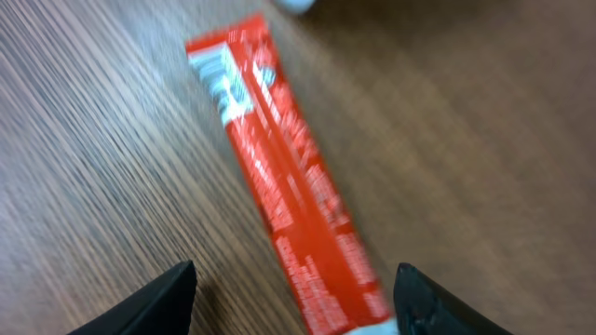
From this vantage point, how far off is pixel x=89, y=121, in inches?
About 4.5 in
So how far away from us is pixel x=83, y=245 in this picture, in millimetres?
About 105 mm
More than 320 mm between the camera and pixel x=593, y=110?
No
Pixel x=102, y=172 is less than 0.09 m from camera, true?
No
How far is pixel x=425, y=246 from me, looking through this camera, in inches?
About 4.7 in
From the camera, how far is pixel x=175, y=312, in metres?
About 0.080 m
